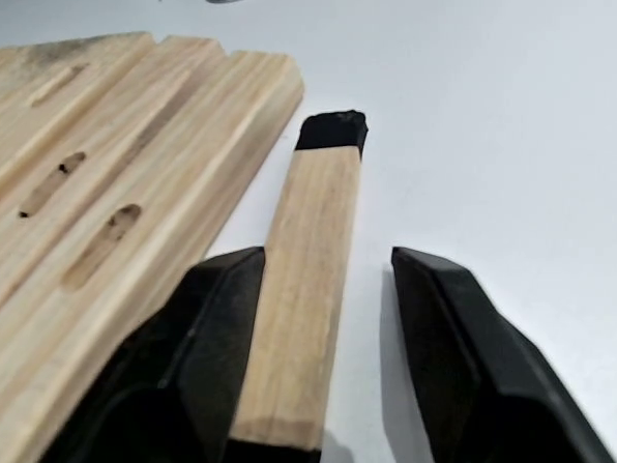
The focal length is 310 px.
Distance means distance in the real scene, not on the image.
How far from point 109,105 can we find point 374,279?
0.462ft

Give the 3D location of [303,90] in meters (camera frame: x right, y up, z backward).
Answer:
(-0.002, 0.068, -0.156)

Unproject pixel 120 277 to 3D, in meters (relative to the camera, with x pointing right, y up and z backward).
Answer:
(-0.052, -0.013, -0.088)

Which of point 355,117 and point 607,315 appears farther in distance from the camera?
point 355,117

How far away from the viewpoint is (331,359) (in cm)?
8.3

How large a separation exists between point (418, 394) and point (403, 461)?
0.015 meters

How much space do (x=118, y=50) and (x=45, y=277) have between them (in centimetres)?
13.8

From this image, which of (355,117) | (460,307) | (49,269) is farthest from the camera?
(355,117)

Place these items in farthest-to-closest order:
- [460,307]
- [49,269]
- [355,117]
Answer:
[355,117] > [49,269] > [460,307]

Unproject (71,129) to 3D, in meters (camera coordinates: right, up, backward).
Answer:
(-0.102, 0.044, -0.140)

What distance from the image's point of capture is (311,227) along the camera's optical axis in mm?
104

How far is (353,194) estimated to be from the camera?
0.111m

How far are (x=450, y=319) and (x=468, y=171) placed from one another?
72 millimetres

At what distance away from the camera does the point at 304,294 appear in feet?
0.297

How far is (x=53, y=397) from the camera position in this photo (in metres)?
0.070

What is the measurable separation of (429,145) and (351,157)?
0.105 feet

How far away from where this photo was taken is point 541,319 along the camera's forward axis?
0.079 meters

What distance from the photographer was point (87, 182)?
0.118 meters

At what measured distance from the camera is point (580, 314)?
78 mm

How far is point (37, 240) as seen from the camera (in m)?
0.104

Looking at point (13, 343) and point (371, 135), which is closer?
point (13, 343)

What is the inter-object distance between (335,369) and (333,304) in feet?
0.057

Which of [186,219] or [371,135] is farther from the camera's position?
[371,135]
